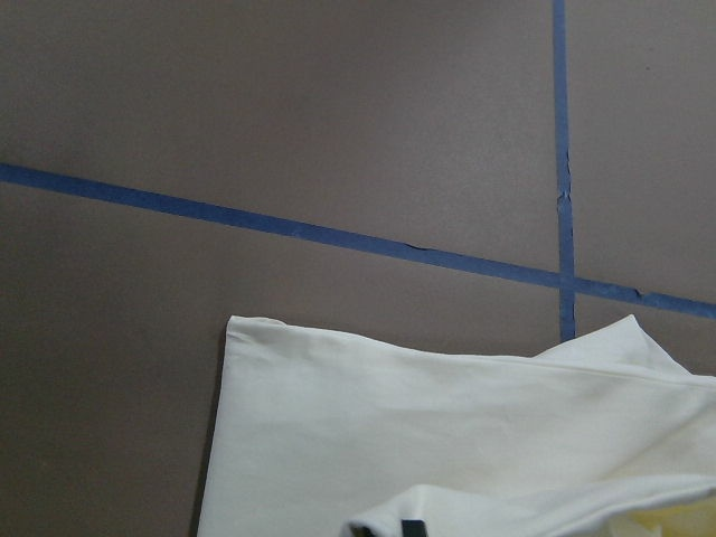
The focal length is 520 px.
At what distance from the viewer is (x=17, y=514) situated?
222 millimetres

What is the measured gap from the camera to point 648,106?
0.374m

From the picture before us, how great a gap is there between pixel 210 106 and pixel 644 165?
28.8cm

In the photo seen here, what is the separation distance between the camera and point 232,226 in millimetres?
281

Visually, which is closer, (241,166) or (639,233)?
(241,166)

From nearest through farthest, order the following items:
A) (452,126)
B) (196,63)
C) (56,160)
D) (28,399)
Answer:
(28,399)
(56,160)
(196,63)
(452,126)

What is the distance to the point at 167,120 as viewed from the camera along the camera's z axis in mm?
295

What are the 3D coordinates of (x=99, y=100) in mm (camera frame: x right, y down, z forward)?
(-146, -96, 292)

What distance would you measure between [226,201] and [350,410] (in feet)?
0.426

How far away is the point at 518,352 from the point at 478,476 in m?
0.070

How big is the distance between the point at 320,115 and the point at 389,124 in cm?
4.3

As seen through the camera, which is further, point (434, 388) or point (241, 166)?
point (241, 166)

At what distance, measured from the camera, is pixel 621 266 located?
12.76 inches

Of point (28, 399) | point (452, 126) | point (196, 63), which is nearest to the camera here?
point (28, 399)

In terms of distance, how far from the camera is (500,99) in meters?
0.348

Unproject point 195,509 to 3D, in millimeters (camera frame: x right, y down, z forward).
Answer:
(-74, 108, 236)

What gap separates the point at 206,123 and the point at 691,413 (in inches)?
12.31

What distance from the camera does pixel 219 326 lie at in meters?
0.264

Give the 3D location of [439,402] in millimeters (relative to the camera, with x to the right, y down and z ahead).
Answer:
(41, 67, 267)

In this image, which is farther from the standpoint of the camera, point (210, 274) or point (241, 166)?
point (241, 166)

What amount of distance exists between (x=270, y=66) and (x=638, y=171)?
0.829 feet

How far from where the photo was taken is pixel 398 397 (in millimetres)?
264

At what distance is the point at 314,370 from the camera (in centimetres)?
26.1
